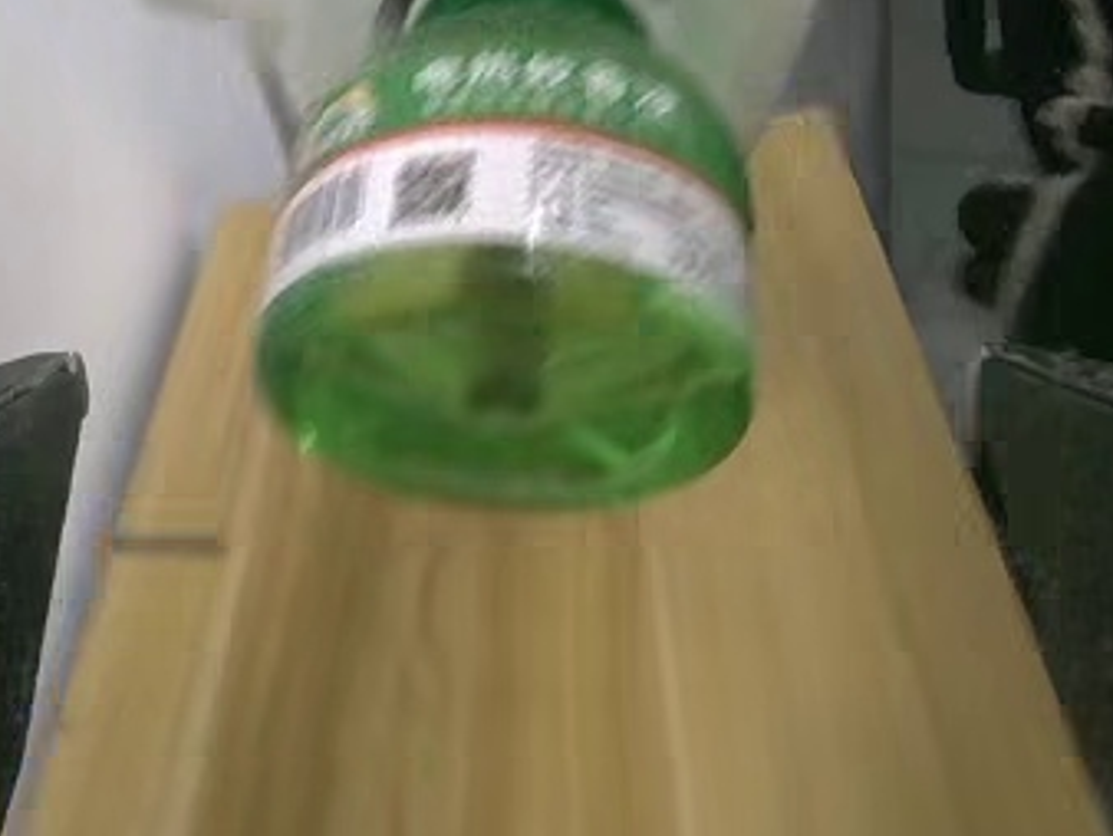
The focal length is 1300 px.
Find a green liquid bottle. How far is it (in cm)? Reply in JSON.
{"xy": [433, 380], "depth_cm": 9.6}
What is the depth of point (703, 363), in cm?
9.4
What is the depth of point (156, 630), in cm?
44.1
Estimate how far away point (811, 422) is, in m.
0.447
